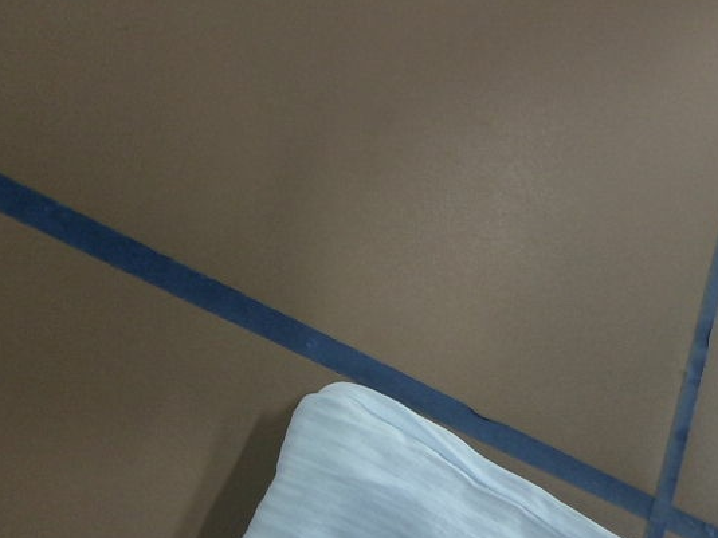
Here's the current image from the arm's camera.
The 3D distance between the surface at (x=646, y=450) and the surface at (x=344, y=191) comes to 0.163 m.
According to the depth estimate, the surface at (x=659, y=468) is 0.251 m from the camera.
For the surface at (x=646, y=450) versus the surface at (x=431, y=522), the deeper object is the surface at (x=646, y=450).
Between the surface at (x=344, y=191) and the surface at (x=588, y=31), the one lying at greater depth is the surface at (x=588, y=31).
